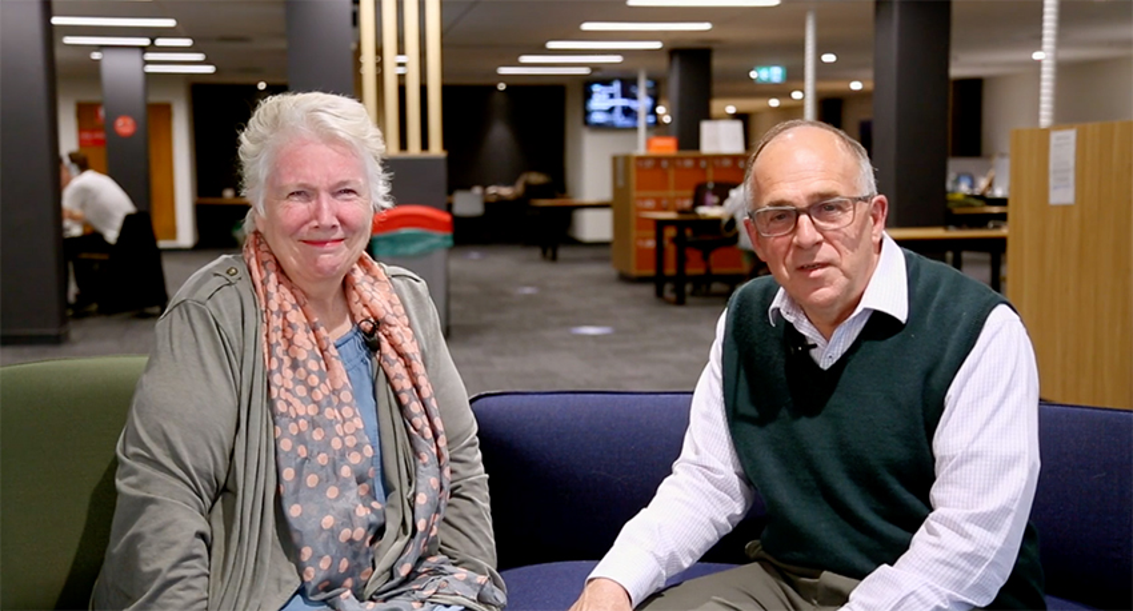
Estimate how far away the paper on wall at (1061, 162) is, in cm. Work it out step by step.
Edges: (1062, 129), (1061, 205)
Real span ≈ 37.0 cm
Span in pixels = √((1062 - 1061)² + (205 - 129)²) = 76 px
Focal length ≈ 1140 px
Depth = focal length × real span / span in pixels = 1140 × 37.0 / 76 = 555.0 cm
